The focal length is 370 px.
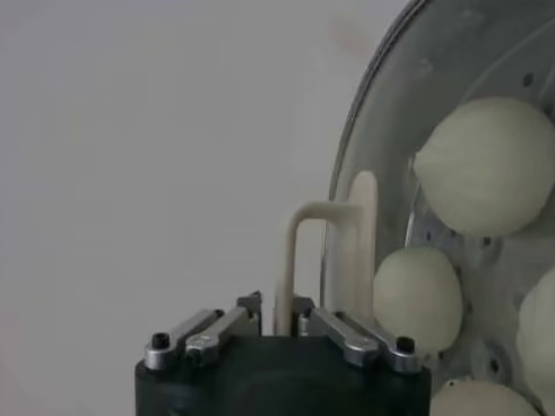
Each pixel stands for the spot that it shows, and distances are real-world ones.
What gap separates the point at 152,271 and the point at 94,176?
128 mm

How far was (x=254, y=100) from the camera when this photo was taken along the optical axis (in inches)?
17.71

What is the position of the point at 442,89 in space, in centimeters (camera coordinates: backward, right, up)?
(-23.7, 10.3, 7.4)

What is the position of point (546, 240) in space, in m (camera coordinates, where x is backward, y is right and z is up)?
(-0.198, 0.139, -0.017)

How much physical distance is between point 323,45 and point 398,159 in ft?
0.864

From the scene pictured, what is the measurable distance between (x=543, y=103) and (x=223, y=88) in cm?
33.0

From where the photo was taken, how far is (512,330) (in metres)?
0.210

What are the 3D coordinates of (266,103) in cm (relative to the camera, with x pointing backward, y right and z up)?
(-45.2, -1.4, 12.7)

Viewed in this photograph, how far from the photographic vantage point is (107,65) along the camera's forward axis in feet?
1.392

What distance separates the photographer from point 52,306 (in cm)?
40.7

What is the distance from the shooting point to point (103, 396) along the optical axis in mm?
407

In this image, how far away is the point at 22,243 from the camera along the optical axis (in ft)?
1.337

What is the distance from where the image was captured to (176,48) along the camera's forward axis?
437 mm

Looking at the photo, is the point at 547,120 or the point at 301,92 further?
the point at 301,92

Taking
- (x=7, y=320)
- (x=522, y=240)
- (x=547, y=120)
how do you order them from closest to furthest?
(x=547, y=120) → (x=522, y=240) → (x=7, y=320)

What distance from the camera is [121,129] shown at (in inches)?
16.66

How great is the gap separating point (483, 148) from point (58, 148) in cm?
42.4

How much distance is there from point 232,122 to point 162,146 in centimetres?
8.7

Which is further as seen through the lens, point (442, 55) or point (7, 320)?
point (7, 320)

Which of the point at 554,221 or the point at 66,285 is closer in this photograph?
the point at 554,221

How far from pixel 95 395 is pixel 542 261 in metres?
0.441

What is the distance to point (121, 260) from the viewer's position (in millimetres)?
422

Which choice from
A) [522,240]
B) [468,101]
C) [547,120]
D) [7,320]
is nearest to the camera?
[547,120]
